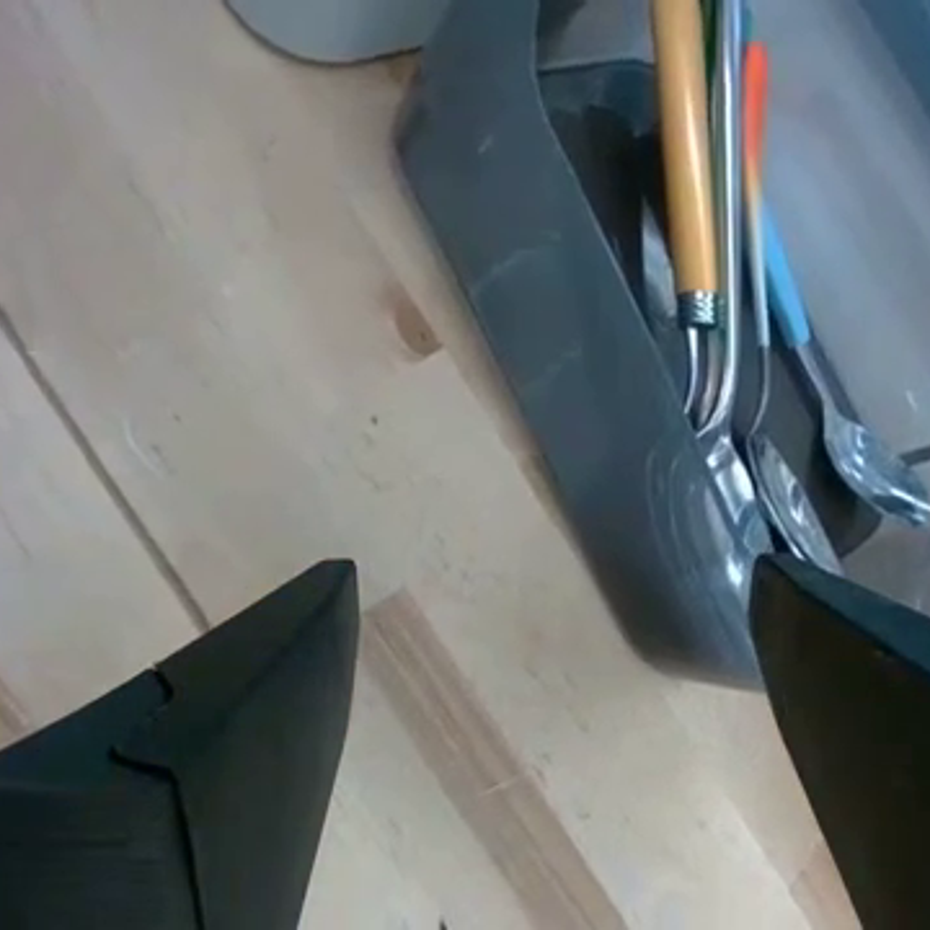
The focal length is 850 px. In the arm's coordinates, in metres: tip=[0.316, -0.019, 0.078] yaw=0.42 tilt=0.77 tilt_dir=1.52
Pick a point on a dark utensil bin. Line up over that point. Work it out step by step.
Dark utensil bin: at (835, 388)
Going straight down, the gripper lands at: (375, 657)
Offset right in the picture ~ 0.151 m
Offset up in the picture ~ 0.093 m
Picture right, in the arm's axes = (cos(yaw), sin(yaw)) = (cos(0.42), sin(0.42)) = (0.913, 0.408)
Picture up, in the arm's axes = (-sin(yaw), cos(yaw)) = (-0.408, 0.913)
Move = offset right * picture right + offset up * picture up = 0.151 * (0.913, 0.408) + 0.093 * (-0.408, 0.913) = (0.100, 0.147) m
Target = tip + move = (0.316, -0.019) + (0.100, 0.147) = (0.416, 0.128) m
Length of the move = sqrt(0.100**2 + 0.147**2) = 0.178 m
Lined up already (within 0.02 m)? 0.178 >= 0.02, so no
